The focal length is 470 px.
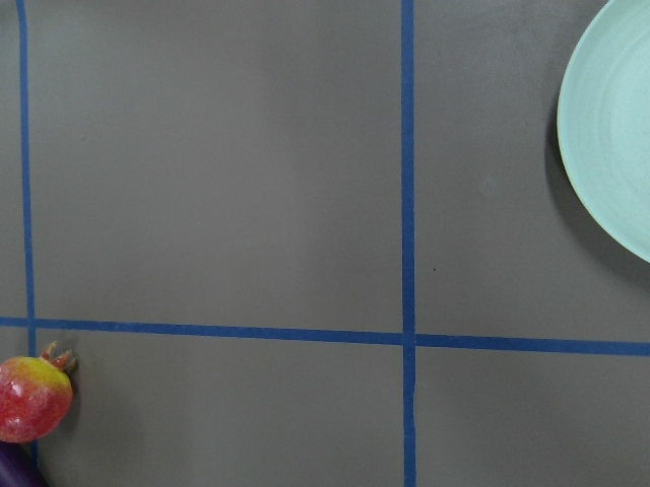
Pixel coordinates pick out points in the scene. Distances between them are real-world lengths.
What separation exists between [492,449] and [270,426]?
18.9 cm

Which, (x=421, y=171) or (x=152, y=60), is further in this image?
(x=152, y=60)

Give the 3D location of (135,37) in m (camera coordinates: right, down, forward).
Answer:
(-0.184, -0.199, 0.454)

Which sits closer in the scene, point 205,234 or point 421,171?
point 421,171

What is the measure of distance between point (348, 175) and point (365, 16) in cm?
13.2

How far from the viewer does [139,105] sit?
454mm

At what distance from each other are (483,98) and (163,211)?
0.303 meters

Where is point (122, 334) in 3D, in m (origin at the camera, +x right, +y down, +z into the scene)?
(-0.201, 0.092, 0.465)

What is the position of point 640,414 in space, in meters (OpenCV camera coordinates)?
(0.231, 0.127, 0.342)

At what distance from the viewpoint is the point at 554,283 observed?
35.6 cm

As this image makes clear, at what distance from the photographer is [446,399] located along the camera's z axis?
380 mm

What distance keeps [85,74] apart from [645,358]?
1.817ft

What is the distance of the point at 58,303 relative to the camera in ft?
1.595

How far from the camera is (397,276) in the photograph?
1.274 ft

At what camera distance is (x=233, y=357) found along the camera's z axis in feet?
1.418

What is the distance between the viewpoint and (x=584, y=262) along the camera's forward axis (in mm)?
349

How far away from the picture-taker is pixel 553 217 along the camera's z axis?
355mm

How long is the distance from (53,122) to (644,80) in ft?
1.739

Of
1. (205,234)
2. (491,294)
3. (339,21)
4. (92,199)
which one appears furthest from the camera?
(92,199)

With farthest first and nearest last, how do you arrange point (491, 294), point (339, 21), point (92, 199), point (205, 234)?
point (92, 199) → point (205, 234) → point (339, 21) → point (491, 294)

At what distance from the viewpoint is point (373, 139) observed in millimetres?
391

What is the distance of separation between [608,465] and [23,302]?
56.4 centimetres

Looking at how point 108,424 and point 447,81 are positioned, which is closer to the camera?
point 447,81
